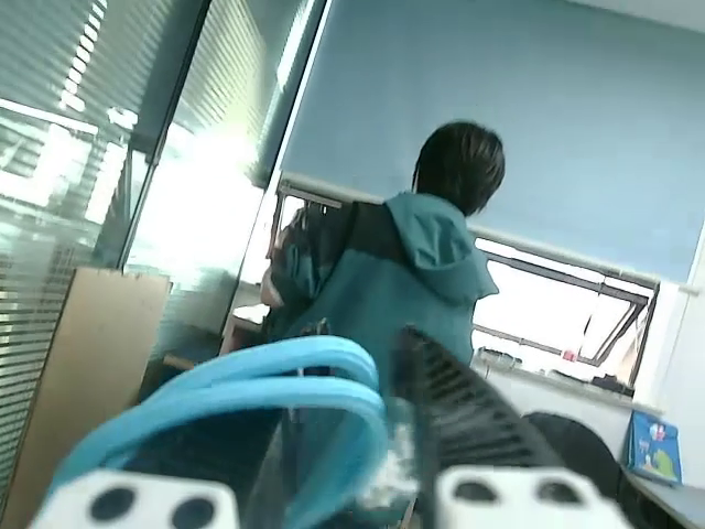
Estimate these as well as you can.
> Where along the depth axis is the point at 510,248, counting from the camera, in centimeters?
213.3cm
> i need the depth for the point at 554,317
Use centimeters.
221.0cm
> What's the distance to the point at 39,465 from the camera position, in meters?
1.120m
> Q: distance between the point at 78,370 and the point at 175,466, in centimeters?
128.4cm
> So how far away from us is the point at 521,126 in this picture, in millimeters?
2025mm
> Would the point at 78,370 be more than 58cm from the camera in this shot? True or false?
true
